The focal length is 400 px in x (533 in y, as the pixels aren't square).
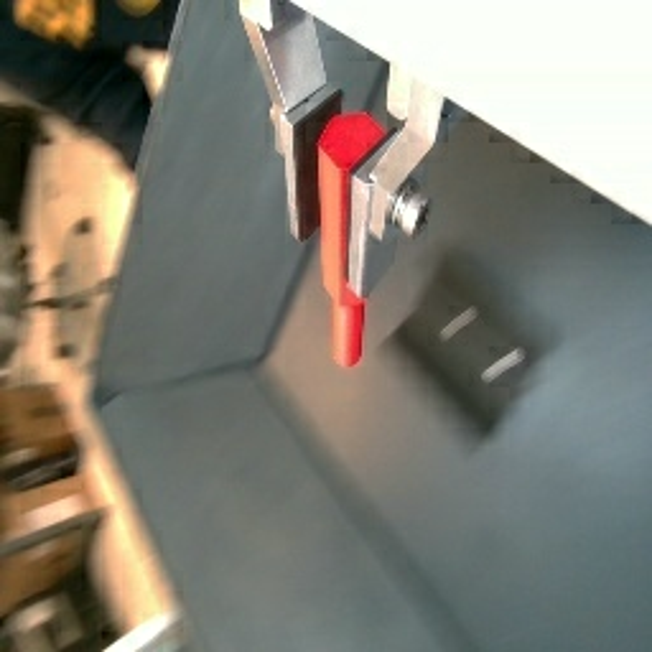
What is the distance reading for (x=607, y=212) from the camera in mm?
332

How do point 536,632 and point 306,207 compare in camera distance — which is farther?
point 536,632

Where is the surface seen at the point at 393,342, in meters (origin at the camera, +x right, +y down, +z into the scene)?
(0.081, 0.014, 0.432)

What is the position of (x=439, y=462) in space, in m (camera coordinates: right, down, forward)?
(0.125, 0.107, 0.412)

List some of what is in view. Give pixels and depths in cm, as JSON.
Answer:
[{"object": "fixture", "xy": [477, 360], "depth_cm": 38.3}, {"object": "peg", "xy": [334, 225], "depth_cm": 13.6}]

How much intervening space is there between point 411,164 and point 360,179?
0.045ft

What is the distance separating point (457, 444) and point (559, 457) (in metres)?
0.090

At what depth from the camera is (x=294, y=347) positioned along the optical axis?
20.41 inches

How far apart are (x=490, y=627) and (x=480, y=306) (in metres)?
0.235

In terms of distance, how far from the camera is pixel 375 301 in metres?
0.453

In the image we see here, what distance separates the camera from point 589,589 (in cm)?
33.9

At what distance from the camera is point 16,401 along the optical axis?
216.5cm

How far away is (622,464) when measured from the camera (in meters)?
0.326

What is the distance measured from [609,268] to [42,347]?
9.250 feet

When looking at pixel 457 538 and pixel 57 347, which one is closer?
pixel 457 538

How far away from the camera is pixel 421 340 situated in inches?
16.37

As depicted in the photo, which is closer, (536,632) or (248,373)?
(536,632)

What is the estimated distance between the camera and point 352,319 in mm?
175
